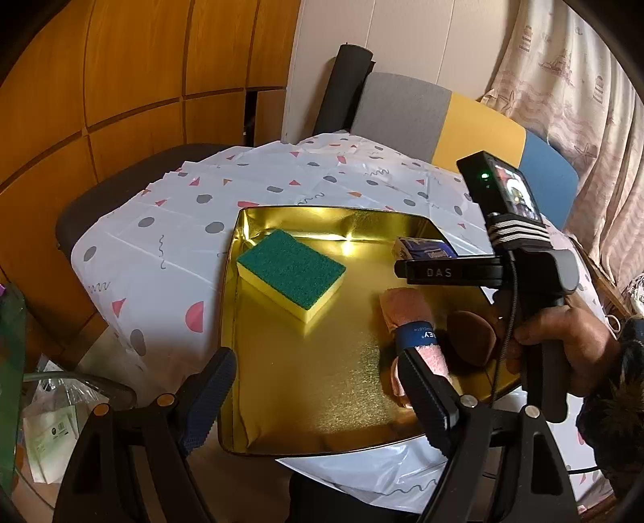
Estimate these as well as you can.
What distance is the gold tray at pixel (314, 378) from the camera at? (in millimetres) 207 mm.
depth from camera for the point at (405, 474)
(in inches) 6.2 in.
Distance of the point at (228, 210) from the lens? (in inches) 14.8 in.
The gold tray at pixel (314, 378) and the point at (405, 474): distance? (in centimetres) 12.5 cm.
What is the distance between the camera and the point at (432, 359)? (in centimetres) 18.9 cm.
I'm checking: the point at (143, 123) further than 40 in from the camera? No.
